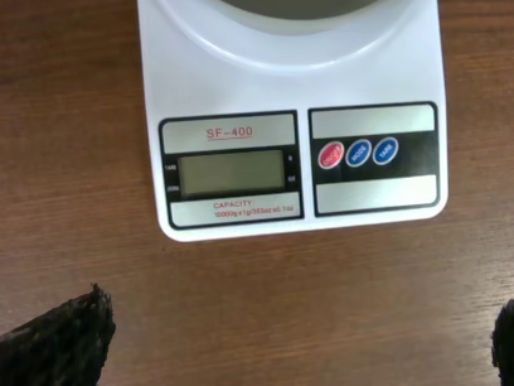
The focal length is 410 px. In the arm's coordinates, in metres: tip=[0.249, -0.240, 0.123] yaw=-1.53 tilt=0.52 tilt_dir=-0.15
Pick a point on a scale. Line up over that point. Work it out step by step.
Scale: pixel (297, 119)
Where the gripper would land: (282, 249)
Offset right in the picture ≈ 0.006 m
Offset up in the picture ≈ 0.068 m
Picture right, in the arm's axes = (cos(yaw), sin(yaw)) = (cos(-1.53), sin(-1.53)) = (0.041, -0.999)
Picture up, in the arm's axes = (-sin(yaw), cos(yaw)) = (0.999, 0.041)
Move = offset right · picture right + offset up · picture up = 0.006 · (0.041, -0.999) + 0.068 · (0.999, 0.041) = (0.068, -0.003) m
Target = tip + move = (0.249, -0.240) + (0.068, -0.003) = (0.317, -0.243) m
Distance to move = √(0.068² + (-0.003)²) = 0.068 m
Lined up before the move (within 0.02 m)? 0.068 ≥ 0.02, so no
